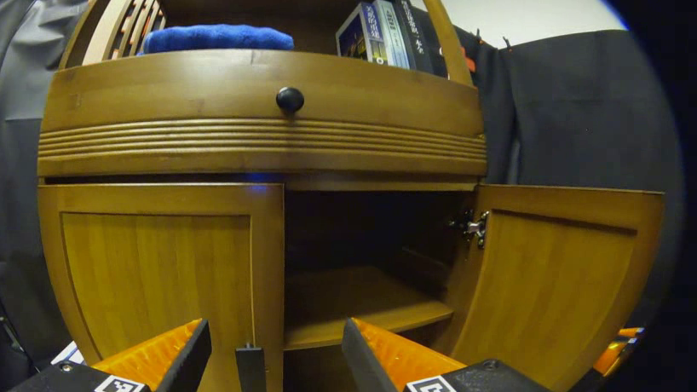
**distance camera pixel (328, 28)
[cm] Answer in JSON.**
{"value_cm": 59.8}

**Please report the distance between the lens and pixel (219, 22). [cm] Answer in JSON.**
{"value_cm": 51.3}

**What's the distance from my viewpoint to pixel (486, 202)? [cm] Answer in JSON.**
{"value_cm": 31.1}

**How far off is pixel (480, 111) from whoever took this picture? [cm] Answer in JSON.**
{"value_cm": 32.7}

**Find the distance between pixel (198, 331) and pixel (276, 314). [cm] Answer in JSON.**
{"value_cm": 15.4}

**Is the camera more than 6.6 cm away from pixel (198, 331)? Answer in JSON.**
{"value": true}

